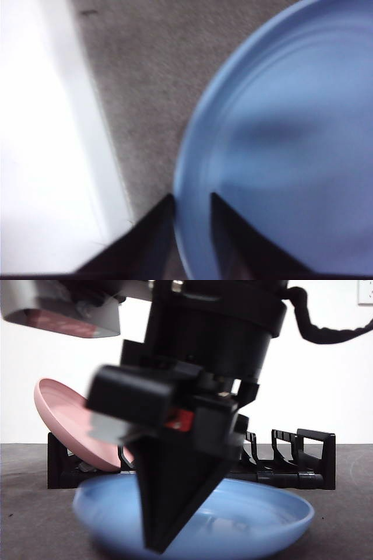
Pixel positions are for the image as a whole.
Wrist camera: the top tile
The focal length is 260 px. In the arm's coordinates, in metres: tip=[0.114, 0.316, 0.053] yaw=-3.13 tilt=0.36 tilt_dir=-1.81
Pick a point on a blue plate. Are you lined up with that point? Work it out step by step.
Blue plate: pixel (280, 146)
Spot straight below the gripper: (193, 202)
Gap right in the image: about 0.045 m
Gap up in the image: about 0.026 m
Image right, in the arm's axes = (cos(yaw), sin(yaw)) = (cos(-3.13), sin(-3.13)) = (-1.000, -0.012)
Image up, in the arm's axes = (-sin(yaw), cos(yaw)) = (0.012, -1.000)
Move = gap right * image right + gap up * image up = 0.045 * (-1.000, -0.012) + 0.026 * (0.012, -1.000) = (-0.045, -0.027) m
Target = tip + move = (0.114, 0.316) + (-0.045, -0.027) = (0.069, 0.289) m
Length of the move = sqrt((-0.045)^2 + (-0.027)^2) = 0.052 m
Lined up (within 0.02 m)? 0.052 >= 0.02, so no
